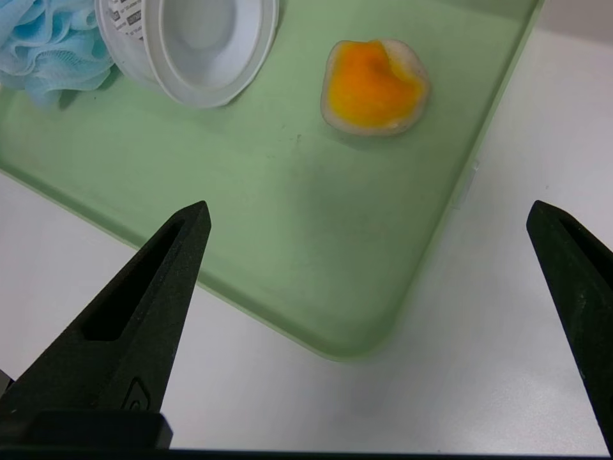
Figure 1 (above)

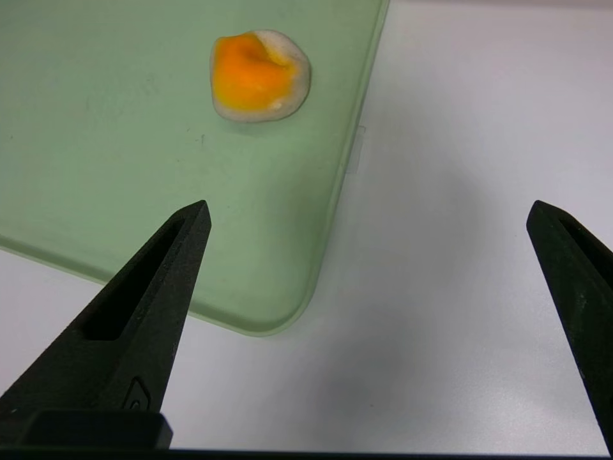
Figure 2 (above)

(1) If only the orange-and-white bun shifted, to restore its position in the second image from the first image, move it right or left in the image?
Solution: Left
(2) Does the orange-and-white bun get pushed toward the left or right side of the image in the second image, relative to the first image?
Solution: Left
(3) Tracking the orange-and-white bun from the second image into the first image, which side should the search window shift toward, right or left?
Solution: Right
